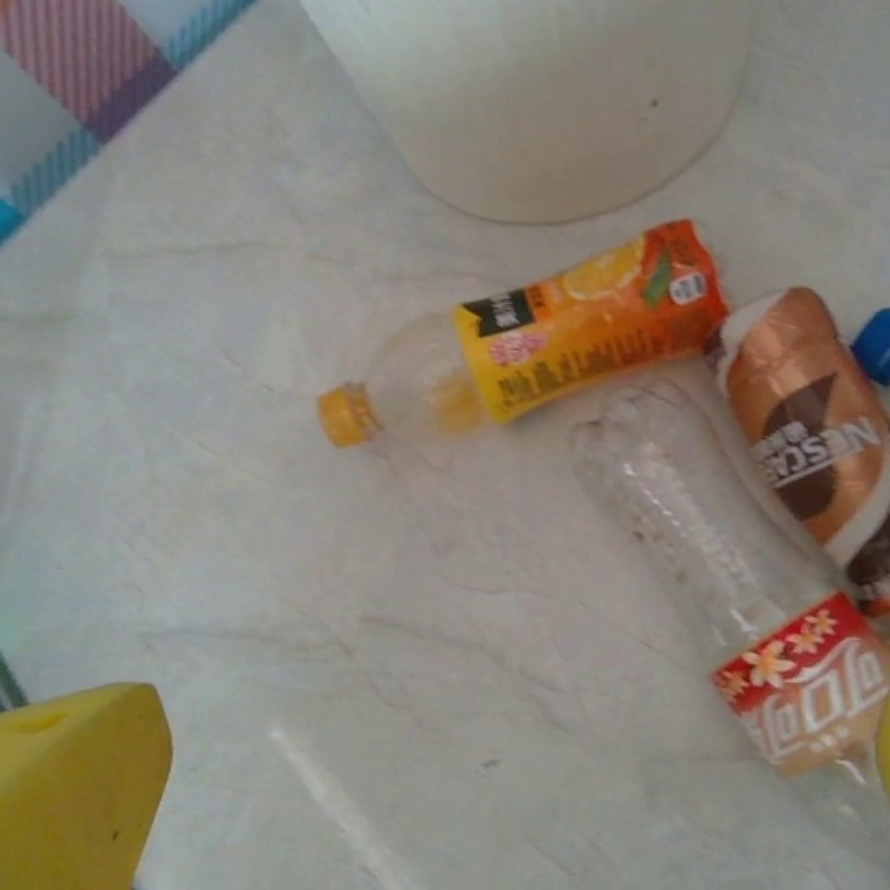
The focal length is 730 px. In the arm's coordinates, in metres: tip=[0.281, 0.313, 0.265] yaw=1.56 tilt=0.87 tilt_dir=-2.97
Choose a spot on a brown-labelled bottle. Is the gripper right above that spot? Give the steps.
Brown-labelled bottle: pixel (826, 449)
Spot straight below the gripper: (646, 740)
Error right in the image ~ 0.082 m
Error up in the image ~ 0.105 m
Image right, in the arm's axes = (cos(yaw), sin(yaw)) = (cos(1.56), sin(1.56)) = (0.011, 1.000)
Image up, in the arm's axes = (-sin(yaw), cos(yaw)) = (-1.000, 0.011)
Move = error right * image right + error up * image up = 0.082 * (0.011, 1.000) + 0.105 * (-1.000, 0.011) = (-0.104, 0.083) m
New position = tip + move = (0.281, 0.313) + (-0.104, 0.083) = (0.177, 0.396) m
Distance to move = sqrt((-0.104)**2 + 0.083**2) = 0.133 m
Lined up (within 0.02 m)? 0.133 >= 0.02, so no
